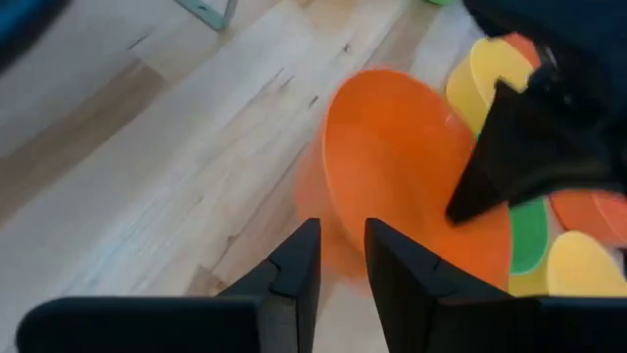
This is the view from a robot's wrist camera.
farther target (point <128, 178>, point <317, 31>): Point <317, 31>
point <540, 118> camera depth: 13.6 cm
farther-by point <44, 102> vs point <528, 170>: 4.0 cm
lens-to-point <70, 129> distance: 18.8 cm
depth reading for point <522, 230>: 28.0 cm
